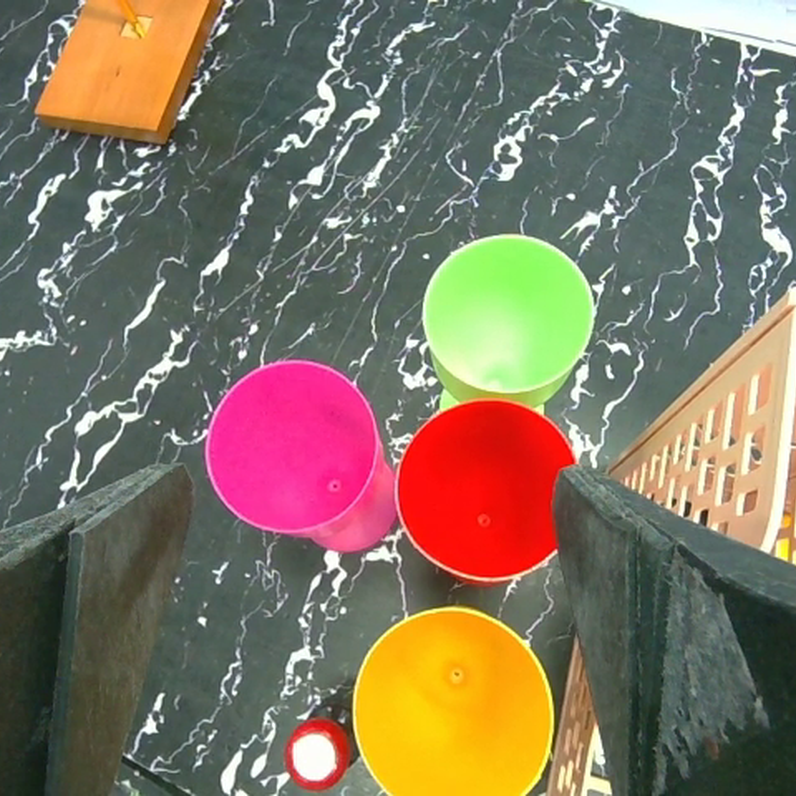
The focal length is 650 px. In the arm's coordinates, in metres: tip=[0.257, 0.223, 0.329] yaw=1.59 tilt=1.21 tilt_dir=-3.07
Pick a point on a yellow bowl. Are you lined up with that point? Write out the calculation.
Yellow bowl: pixel (453, 712)
Spot straight below the gripper: (421, 551)
Error right in the picture: about 0.009 m
Error up in the picture: about -0.077 m
Picture right, in the arm's axes = (cos(yaw), sin(yaw)) = (cos(1.59), sin(1.59)) = (-0.019, 1.000)
Picture up, in the arm's axes = (-sin(yaw), cos(yaw)) = (-1.000, -0.019)
Move = error right * picture right + error up * picture up = 0.009 * (-0.019, 1.000) + (-0.077) * (-1.000, -0.019) = (0.077, 0.010) m
Target = tip + move = (0.257, 0.223) + (0.077, 0.010) = (0.334, 0.233) m
Distance to move = sqrt(0.077^2 + 0.010^2) = 0.078 m
Lined up (within 0.02 m)? 0.078 >= 0.02, so no
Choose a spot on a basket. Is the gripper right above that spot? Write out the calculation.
Basket: pixel (733, 455)
Spot straight below the gripper: (421, 551)
Error right in the picture: about 0.112 m
Error up in the picture: about 0.021 m
Picture right, in the arm's axes = (cos(yaw), sin(yaw)) = (cos(1.59), sin(1.59)) = (-0.019, 1.000)
Picture up, in the arm's axes = (-sin(yaw), cos(yaw)) = (-1.000, -0.019)
Move = error right * picture right + error up * picture up = 0.112 * (-0.019, 1.000) + 0.021 * (-1.000, -0.019) = (-0.023, 0.112) m
Target = tip + move = (0.257, 0.223) + (-0.023, 0.112) = (0.234, 0.335) m
Distance to move = sqrt((-0.023)^2 + 0.112^2) = 0.114 m
Lined up (within 0.02 m)? 0.114 >= 0.02, so no
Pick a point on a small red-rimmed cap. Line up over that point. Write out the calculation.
Small red-rimmed cap: pixel (317, 747)
Spot straight below the gripper: (421, 551)
Error right in the picture: about -0.065 m
Error up in the picture: about -0.094 m
Picture right, in the arm's axes = (cos(yaw), sin(yaw)) = (cos(1.59), sin(1.59)) = (-0.019, 1.000)
Picture up, in the arm's axes = (-sin(yaw), cos(yaw)) = (-1.000, -0.019)
Move = error right * picture right + error up * picture up = -0.065 * (-0.019, 1.000) + (-0.094) * (-1.000, -0.019) = (0.095, -0.063) m
Target = tip + move = (0.257, 0.223) + (0.095, -0.063) = (0.352, 0.160) m
Distance to move = sqrt(0.095^2 + (-0.063)^2) = 0.114 m
Already lined up (within 0.02 m)? 0.114 >= 0.02, so no
